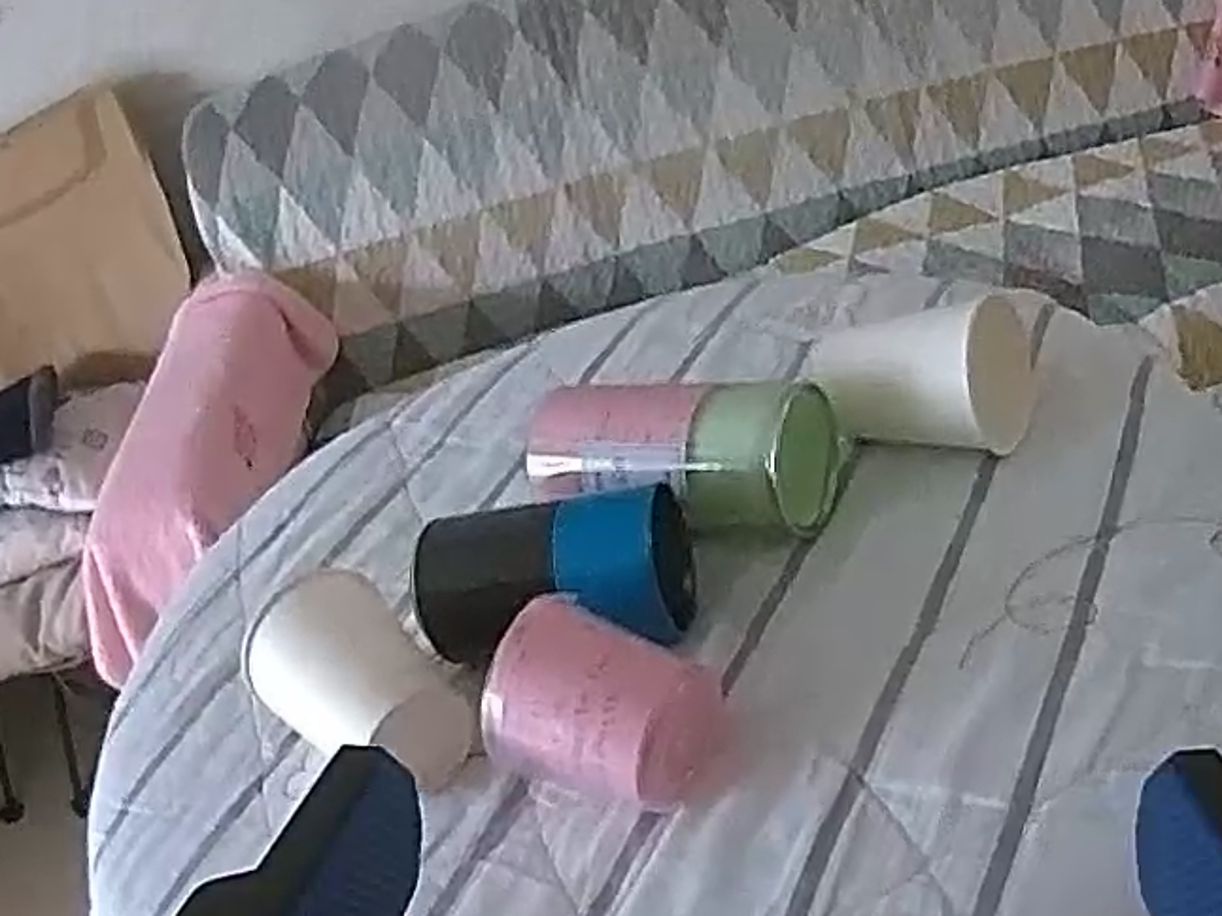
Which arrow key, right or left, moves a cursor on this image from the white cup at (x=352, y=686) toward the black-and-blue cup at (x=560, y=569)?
right
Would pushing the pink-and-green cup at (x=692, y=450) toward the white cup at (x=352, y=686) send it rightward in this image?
no
